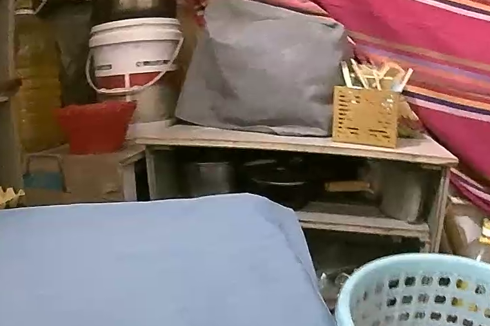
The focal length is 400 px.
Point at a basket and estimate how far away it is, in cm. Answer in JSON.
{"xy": [365, 116], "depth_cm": 86.5}
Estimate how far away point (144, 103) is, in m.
1.121
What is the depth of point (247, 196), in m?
0.697
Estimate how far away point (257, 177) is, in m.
1.023
